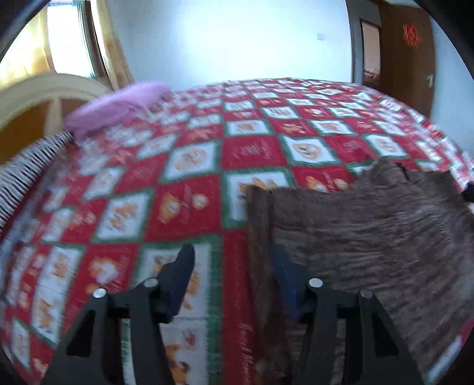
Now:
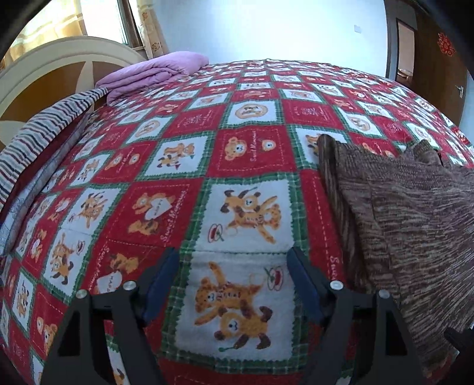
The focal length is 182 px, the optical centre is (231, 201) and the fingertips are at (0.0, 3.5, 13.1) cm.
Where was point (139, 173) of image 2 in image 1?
[93, 235]
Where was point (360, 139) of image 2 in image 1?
[305, 173]
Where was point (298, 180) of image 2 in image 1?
[221, 243]
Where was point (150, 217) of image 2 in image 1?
[101, 281]
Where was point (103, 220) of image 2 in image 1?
[69, 280]
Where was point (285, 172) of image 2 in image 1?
[210, 234]
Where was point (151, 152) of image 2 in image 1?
[103, 212]
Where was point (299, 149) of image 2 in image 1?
[228, 204]
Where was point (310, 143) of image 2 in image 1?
[242, 193]
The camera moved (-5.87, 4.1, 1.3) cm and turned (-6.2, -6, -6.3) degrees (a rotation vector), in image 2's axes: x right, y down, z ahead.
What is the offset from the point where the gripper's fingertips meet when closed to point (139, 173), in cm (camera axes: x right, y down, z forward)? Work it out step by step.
Same point in image 1: (93, 235)
Lens distortion: too large to triangulate
Estimated depth ≈ 21.1 cm
Right of the camera ≈ -11.9 cm
Down from the camera ≈ -3.6 cm
From the fingertips = (right, down, depth) − fingertips = (-11.9, -3.6, 21.1) − (0.0, 3.5, 13.1) = (-11.9, -7.1, 8.0) cm
Would the fingertips close on that exact spot? no
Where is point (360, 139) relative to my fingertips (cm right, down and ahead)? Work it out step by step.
Same point in image 1: (305, 173)
Lens distortion: too large to triangulate
Estimated depth ≈ 20.4 cm
Right of the camera ≈ 18.8 cm
Down from the camera ≈ -9.0 cm
From the fingertips = (right, down, depth) − fingertips = (18.8, -9.0, 20.4) − (0.0, 3.5, 13.1) = (18.8, -12.5, 7.3) cm
Would the fingertips close on that exact spot? no
